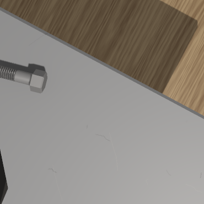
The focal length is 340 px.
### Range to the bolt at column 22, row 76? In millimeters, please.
around 217 mm

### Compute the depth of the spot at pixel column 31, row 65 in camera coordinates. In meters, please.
around 0.226 m

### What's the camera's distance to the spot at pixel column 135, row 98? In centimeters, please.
around 22.5 cm

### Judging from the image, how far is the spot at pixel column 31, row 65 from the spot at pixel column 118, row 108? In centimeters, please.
around 6.4 cm

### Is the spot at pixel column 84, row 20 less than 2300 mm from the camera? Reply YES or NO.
YES

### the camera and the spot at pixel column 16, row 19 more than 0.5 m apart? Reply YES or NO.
NO

